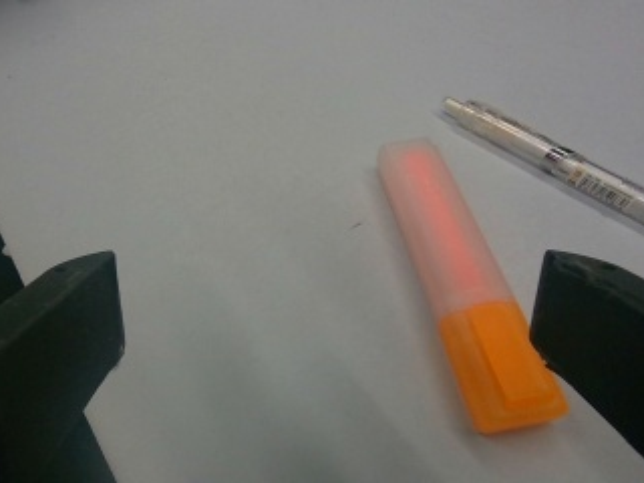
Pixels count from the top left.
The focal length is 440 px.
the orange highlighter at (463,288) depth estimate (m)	0.152
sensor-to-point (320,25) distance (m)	0.266
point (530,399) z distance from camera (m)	0.131
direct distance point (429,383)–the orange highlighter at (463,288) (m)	0.034
